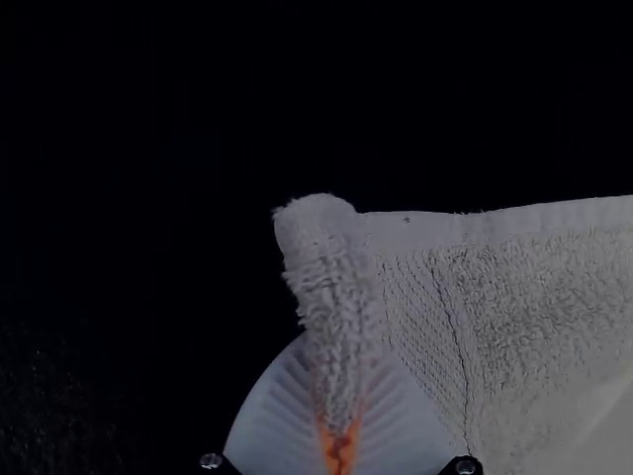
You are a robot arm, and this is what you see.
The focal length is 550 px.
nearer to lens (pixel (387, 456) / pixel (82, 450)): pixel (387, 456)
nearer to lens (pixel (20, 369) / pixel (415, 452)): pixel (415, 452)
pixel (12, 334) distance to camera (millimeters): 202
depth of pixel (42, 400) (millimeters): 200
